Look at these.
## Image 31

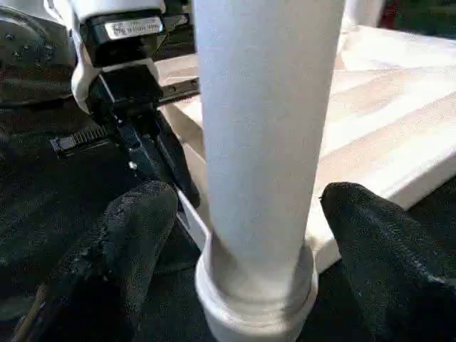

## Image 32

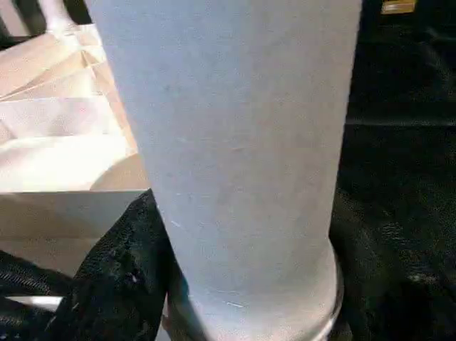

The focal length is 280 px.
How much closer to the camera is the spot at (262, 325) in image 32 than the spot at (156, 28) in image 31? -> 90 millimeters.
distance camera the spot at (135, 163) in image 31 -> 191 millimeters.
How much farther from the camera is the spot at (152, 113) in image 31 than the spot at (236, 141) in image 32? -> 153 millimeters.
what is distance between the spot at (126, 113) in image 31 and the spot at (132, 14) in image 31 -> 62 millimeters.
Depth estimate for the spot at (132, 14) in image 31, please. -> 156 millimeters.
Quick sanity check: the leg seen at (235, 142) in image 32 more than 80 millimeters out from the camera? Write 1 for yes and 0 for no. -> 0
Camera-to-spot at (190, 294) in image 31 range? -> 157 millimeters.
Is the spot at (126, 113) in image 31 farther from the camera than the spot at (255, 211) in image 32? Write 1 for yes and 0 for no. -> 1
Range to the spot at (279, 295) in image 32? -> 71 millimeters.
